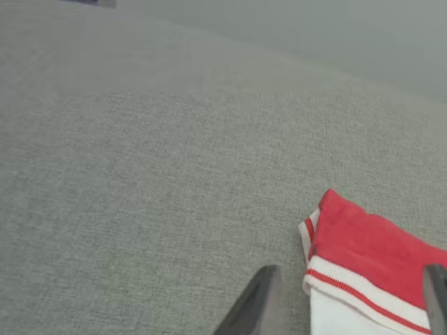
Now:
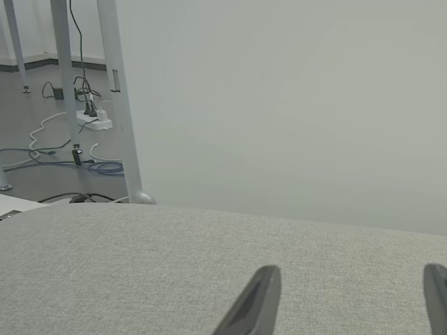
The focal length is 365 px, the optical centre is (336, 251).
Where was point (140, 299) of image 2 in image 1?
[136, 108]
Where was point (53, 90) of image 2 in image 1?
out of view
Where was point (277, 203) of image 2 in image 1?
[278, 50]
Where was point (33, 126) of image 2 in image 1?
out of view
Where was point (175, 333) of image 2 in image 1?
[181, 150]
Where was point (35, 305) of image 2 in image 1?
[4, 97]
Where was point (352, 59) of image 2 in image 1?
out of view
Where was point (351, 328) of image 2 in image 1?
[376, 176]
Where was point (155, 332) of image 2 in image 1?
[156, 144]
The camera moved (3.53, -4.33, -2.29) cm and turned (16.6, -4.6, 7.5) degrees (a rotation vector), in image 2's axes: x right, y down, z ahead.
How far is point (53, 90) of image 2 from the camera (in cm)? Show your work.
In image 1: out of view, so can't triangulate
Depth by eye ≈ 208.6 cm
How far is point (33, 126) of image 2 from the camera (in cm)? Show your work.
In image 1: out of view, so can't triangulate
Depth by eye ≈ 163.3 cm
